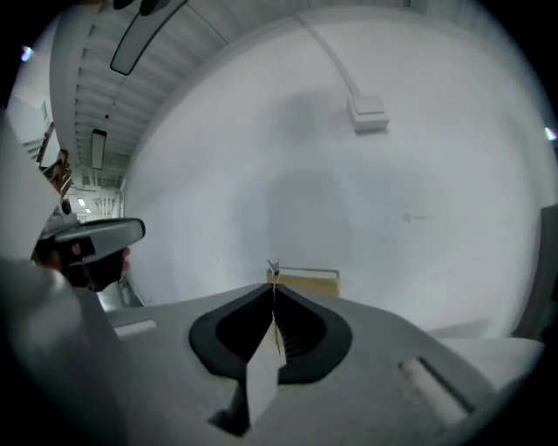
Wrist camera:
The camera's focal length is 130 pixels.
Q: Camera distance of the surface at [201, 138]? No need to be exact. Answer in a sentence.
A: Measured from the camera, the surface at [201, 138] is 47 centimeters away.
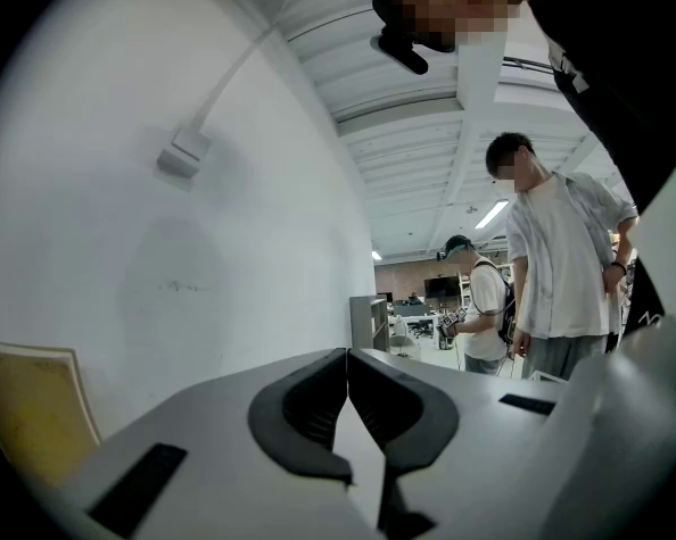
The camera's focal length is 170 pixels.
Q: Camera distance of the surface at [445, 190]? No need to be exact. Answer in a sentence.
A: Measured from the camera, the surface at [445, 190] is 206 centimeters away.
